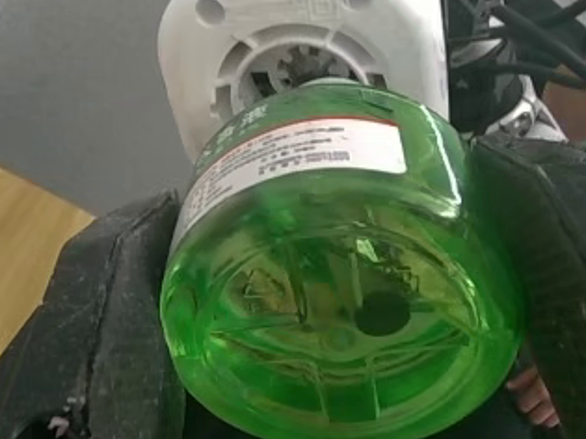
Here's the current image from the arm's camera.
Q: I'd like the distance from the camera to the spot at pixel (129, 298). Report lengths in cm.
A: 8.2 cm
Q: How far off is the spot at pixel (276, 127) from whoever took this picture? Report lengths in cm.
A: 9.3 cm
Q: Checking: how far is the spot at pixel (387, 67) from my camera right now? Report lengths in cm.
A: 12.9 cm
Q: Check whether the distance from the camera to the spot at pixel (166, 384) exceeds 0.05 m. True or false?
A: true
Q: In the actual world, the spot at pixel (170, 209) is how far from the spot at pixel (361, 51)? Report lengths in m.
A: 0.049 m
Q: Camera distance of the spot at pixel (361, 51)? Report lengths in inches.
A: 5.0 in
